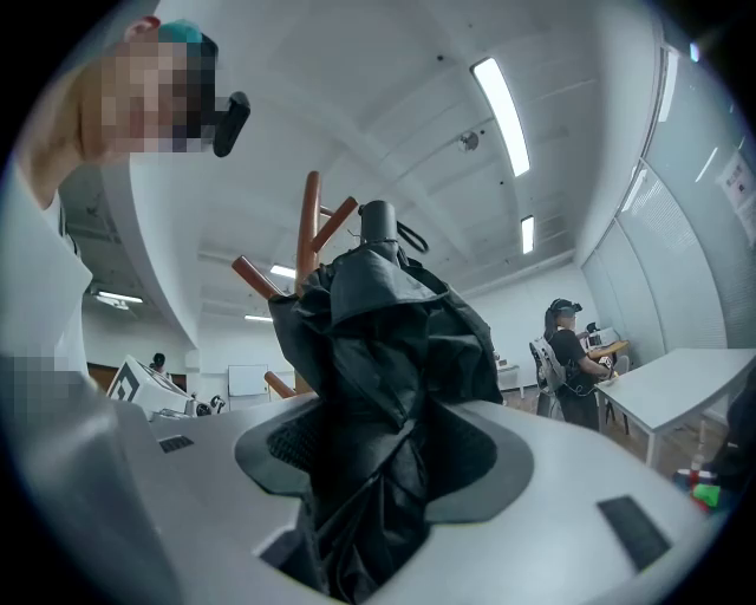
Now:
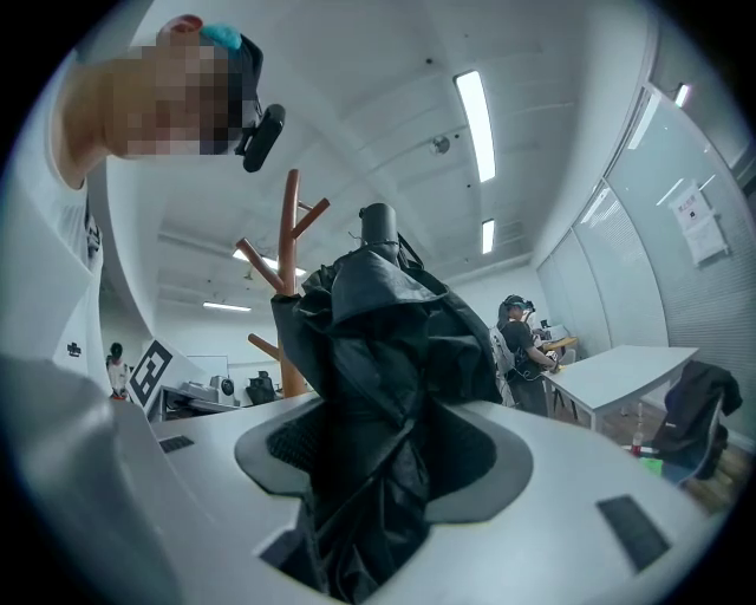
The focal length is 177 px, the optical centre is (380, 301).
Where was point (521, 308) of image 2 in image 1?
[569, 314]
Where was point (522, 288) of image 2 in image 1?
[568, 290]
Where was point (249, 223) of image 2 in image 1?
[285, 240]
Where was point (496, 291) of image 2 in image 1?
[541, 294]
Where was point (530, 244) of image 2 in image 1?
[573, 239]
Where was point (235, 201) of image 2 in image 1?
[270, 219]
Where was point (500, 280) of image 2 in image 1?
[544, 282]
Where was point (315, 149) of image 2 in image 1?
[342, 161]
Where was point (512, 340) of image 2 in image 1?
[561, 352]
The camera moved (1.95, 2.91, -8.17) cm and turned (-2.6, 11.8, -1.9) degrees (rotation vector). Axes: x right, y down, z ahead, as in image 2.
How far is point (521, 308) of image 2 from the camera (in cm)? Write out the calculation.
Same point in image 1: (569, 314)
Lens distortion: too large to triangulate
Depth ~ 149.3 cm
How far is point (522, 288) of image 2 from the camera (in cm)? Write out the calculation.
Same point in image 1: (568, 290)
Lens distortion: too large to triangulate
Depth ~ 426.3 cm
